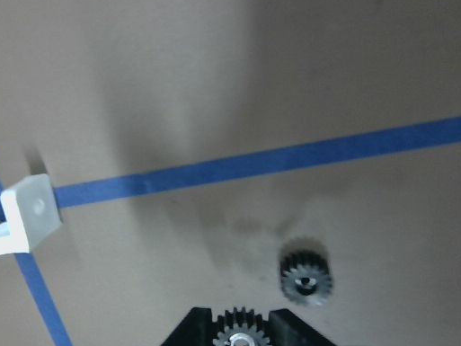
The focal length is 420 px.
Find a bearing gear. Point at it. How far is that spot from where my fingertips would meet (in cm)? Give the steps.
Where the fingertips would meet: pixel (238, 325), depth ~ 16.0 cm
Bearing gear: pixel (305, 273), depth ~ 17.7 cm
Forward = object depth - fingertip depth = 17.7 - 16.0 = 1.7 cm
Right of the fingertips ~ 3.0 cm
Down from the fingertips ~ -1.6 cm
Distance = sqrt(forward**2 + right**2 + down**2) = sqrt(1.7**2 + 3.0**2 + (-1.6)**2) = 3.8 cm
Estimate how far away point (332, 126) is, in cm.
15.4
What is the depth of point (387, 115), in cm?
15.0
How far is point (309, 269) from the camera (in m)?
0.176
